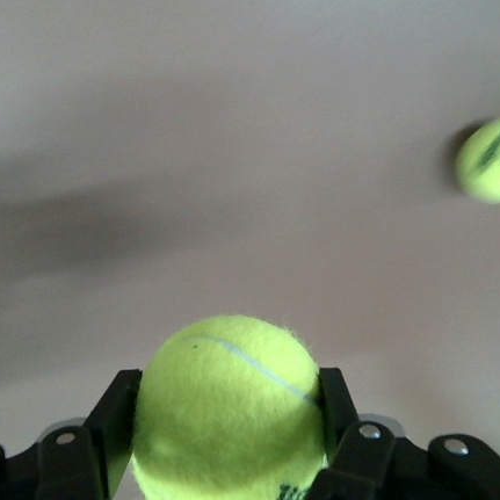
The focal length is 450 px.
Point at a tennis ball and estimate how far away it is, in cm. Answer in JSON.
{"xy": [229, 421], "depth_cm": 12.7}
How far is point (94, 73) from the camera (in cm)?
37.7
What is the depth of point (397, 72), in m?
0.389
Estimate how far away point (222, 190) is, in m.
0.423
